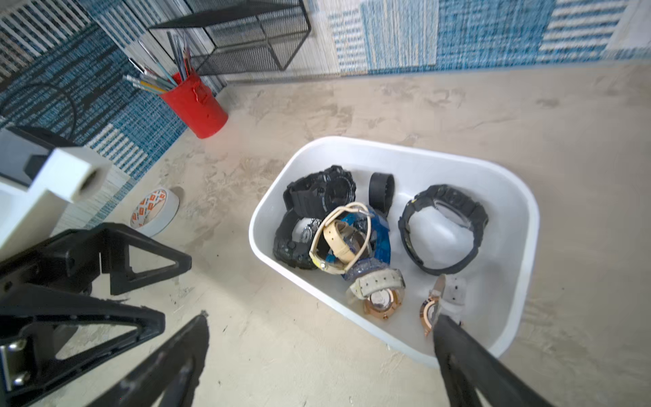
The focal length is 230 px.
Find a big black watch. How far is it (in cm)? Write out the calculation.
Location: (439, 195)
Edge pixels: (419, 267), (463, 193)
Size in the image = √((463 − 419)² + (267 − 193)²) = 86 px
True size ≈ 7.8 cm
Distance from the camera = focal length × true size / size in the image = 230 × 7.8 / 86 = 20.9 cm
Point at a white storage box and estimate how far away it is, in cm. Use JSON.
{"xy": [421, 167], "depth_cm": 24.4}
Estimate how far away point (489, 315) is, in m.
0.175
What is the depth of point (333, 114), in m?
0.434
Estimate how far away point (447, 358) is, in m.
0.086
